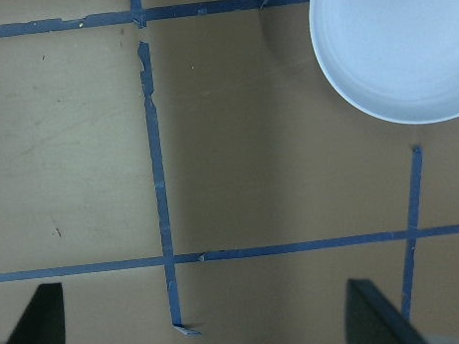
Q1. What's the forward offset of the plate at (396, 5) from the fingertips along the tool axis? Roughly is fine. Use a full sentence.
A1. The along-axis distance from the fingertips to the plate at (396, 5) works out to 24 centimeters.

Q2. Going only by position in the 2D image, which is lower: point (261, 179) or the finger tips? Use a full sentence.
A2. The finger tips are lower in the 2D image.

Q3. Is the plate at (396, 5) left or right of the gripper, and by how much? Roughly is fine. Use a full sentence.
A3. Lining my fingers up with the plate at (396, 5) takes a sideways move of 18 centimeters right.

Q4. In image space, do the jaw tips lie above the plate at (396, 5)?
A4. No.

